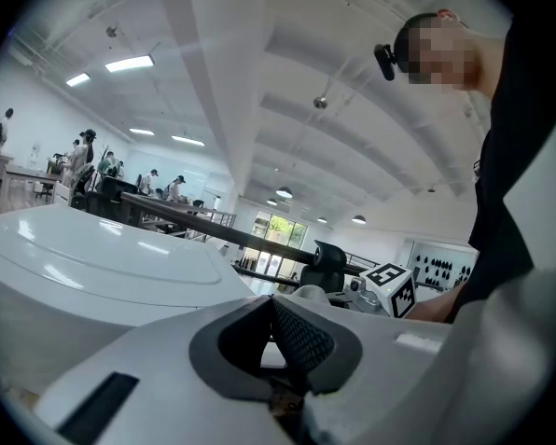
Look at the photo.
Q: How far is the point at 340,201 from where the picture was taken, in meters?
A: Depth: 5.978 meters.
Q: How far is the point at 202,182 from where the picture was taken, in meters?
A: Depth: 4.692 meters.
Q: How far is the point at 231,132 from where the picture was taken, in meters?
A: Depth: 2.083 meters.
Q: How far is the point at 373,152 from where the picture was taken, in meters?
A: Depth: 3.185 meters.
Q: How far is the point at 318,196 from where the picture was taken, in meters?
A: Depth: 6.070 meters.
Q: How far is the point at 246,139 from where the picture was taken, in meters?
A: Depth: 3.196 meters.
